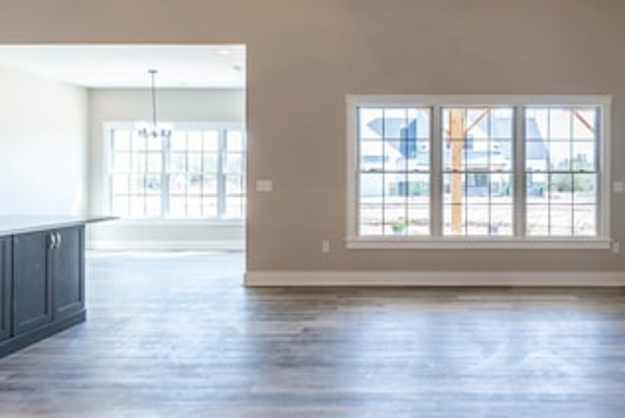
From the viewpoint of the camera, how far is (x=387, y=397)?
3.53 meters

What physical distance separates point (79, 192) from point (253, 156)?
16.4 feet

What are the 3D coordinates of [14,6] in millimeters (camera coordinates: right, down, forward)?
(-3254, -2284, 7385)

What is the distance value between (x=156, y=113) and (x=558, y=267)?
727cm

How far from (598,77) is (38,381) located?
19.5 feet

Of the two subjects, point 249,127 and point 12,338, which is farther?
point 249,127

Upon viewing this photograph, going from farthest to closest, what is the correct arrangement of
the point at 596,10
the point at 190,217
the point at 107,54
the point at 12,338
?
the point at 190,217 > the point at 107,54 > the point at 596,10 > the point at 12,338

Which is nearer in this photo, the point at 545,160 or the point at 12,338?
the point at 12,338

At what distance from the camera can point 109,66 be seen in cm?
870

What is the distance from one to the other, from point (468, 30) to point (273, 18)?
7.22ft

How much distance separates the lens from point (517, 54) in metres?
6.53

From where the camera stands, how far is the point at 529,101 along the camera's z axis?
21.5 feet

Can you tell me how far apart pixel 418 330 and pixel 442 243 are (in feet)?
6.83

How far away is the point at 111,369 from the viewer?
14.2 feet

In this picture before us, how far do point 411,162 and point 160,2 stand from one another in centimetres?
332

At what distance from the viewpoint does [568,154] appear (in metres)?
6.61

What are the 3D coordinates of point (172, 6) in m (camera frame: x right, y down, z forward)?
(-1.52, -2.28, 7.09)

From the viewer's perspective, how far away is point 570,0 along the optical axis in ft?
20.9

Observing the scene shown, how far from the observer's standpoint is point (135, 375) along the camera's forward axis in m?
4.18

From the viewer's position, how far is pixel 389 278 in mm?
6919

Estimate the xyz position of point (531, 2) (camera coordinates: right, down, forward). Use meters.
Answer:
(2.46, -2.32, 6.44)

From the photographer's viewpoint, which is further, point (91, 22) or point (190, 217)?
point (190, 217)

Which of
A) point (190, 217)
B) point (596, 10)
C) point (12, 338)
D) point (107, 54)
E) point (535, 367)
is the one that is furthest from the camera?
point (190, 217)
